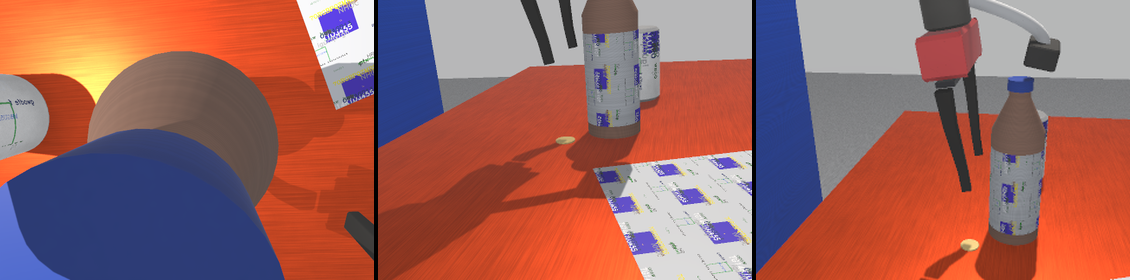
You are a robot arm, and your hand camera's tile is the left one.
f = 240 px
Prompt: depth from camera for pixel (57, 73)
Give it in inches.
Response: 8.8

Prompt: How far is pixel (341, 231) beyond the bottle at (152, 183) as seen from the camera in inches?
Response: 8.5

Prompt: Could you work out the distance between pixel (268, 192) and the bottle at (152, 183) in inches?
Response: 9.2

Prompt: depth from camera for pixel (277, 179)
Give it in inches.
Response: 9.0

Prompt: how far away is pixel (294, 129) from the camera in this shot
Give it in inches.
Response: 8.7

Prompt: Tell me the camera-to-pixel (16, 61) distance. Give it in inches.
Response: 8.8

